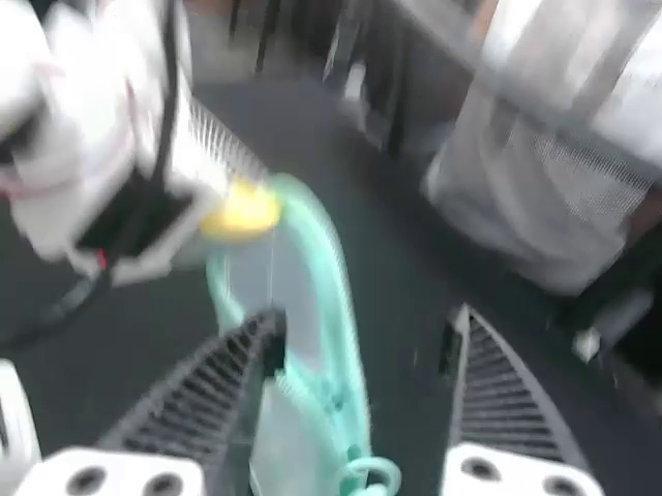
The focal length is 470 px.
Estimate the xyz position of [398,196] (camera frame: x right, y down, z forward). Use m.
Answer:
(0.093, -0.056, 0.594)

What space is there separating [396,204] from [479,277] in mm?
133

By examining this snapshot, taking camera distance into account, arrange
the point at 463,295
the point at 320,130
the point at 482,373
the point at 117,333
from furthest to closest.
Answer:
the point at 320,130
the point at 463,295
the point at 117,333
the point at 482,373

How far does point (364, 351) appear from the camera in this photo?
1.367 ft

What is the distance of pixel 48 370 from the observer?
0.33 m

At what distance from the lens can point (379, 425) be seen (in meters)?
0.37

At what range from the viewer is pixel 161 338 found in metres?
0.37

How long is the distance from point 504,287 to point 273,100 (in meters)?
0.40

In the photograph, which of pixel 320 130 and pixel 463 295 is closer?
pixel 463 295

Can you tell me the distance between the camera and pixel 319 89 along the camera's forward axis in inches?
29.16

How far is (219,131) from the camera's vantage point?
1.942 ft

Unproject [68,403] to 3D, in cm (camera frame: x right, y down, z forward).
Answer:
(-17.5, 11.1, 32.2)

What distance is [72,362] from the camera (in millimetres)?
342

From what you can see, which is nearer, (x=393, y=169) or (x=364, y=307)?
(x=364, y=307)

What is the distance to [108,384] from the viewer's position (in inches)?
13.29

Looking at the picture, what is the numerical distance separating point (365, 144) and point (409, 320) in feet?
0.98

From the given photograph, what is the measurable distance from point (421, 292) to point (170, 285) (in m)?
0.25
